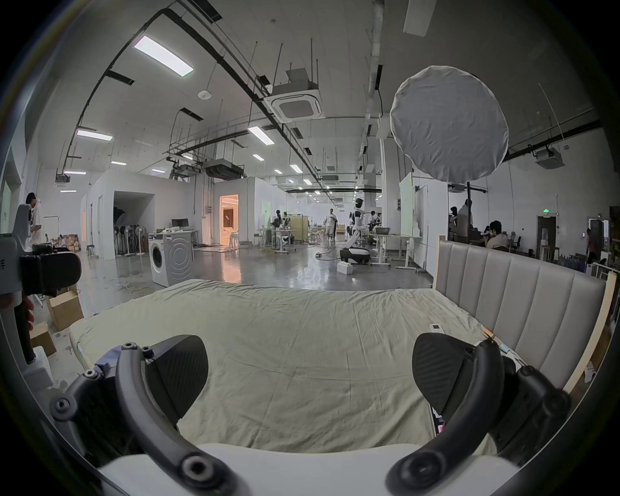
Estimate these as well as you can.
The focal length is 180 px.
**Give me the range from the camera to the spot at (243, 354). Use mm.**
544 millimeters.

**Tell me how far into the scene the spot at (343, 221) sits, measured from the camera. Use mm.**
7005 millimeters.

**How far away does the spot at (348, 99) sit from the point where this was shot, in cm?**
451.8 centimeters.

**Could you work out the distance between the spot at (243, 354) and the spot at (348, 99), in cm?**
663.9 centimeters.

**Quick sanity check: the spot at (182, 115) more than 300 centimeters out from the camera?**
Yes.

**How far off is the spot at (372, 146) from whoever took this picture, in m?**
6.160 meters.

